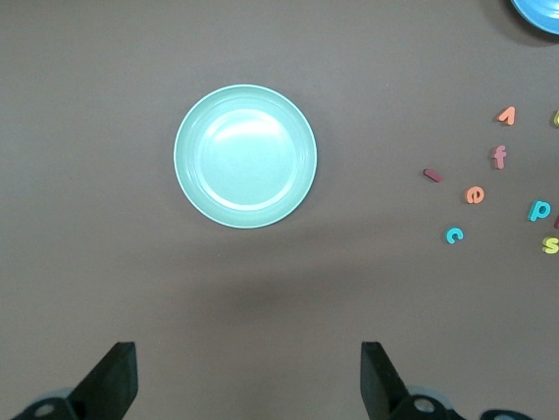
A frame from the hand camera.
Q1. what depth is the spot at 385,19 at
Use cm. Round it.
A1. Approximately 53 centimetres

Q2. Does this frame include the green plate?
A2. Yes

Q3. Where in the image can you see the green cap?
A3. This photo doesn't show any green cap.

Q4. Estimate the distance between the camera and the spot at 153,107. Use cm. Round it.
A4. Approximately 53 centimetres

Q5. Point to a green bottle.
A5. I can't see the green bottle here.

